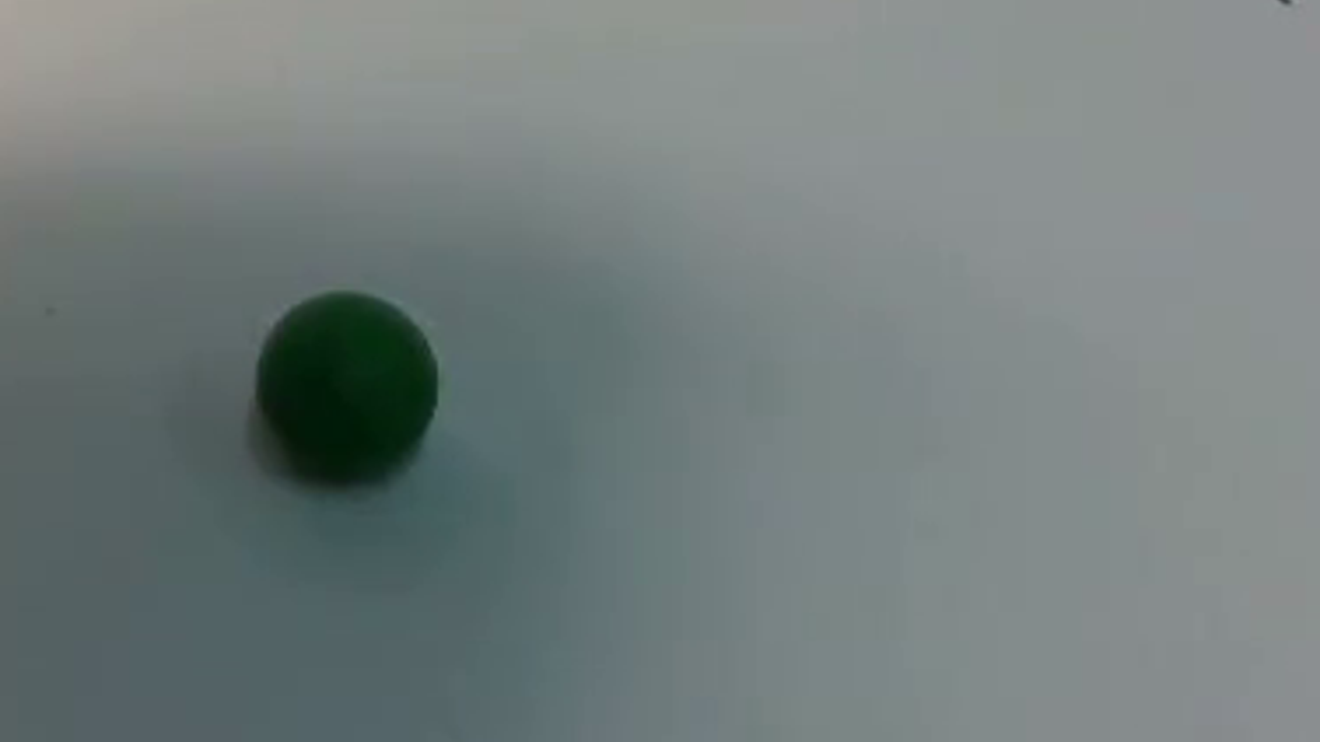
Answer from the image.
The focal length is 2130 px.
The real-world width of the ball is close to four centimetres.
